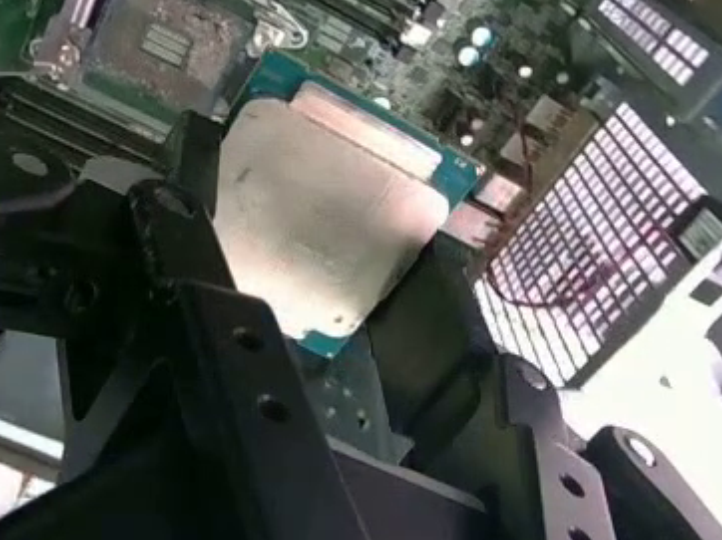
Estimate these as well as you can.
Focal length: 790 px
* **the socket at (166,28) depth estimate:** 31.9 cm.
* **point (148,459) depth estimate:** 7.7 cm.
* **the cpu at (322,208) depth estimate:** 14.6 cm.
* **point (268,174) depth estimate:** 14.2 cm.
* **point (340,361) depth estimate:** 37.5 cm.
* **point (633,64) depth estimate:** 28.0 cm.
* **point (565,297) camera depth:** 28.5 cm.
* **point (202,60) vs point (300,88) depth delta:** 19.2 cm.
